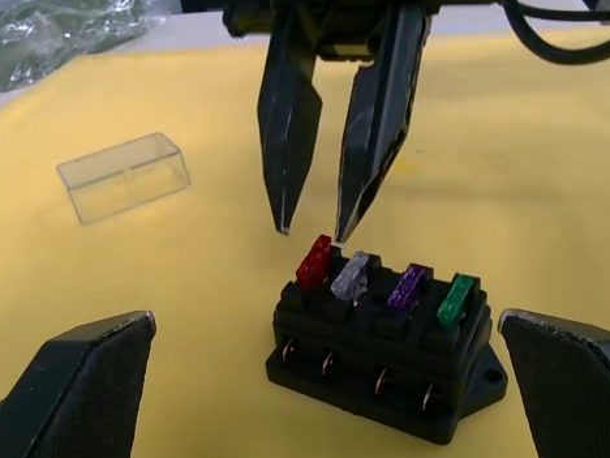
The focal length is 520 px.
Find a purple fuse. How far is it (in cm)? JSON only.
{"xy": [403, 296], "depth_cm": 15.5}
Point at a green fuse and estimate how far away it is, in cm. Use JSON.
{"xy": [450, 312], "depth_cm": 14.7}
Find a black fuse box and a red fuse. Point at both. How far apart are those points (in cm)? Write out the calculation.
Black fuse box: at (389, 367), depth ≈ 15.4 cm
Red fuse: at (313, 269), depth ≈ 16.5 cm
Gap in the image plane ≈ 3.7 cm
Depth gap = 16.5 - 15.4 = 1.1 cm
Total distance = √(gap in the image plane² + depth gap²) = √(3.7² + 1.1²) = 3.9 cm
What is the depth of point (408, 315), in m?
0.15
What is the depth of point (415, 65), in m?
0.16
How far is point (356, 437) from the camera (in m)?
0.16
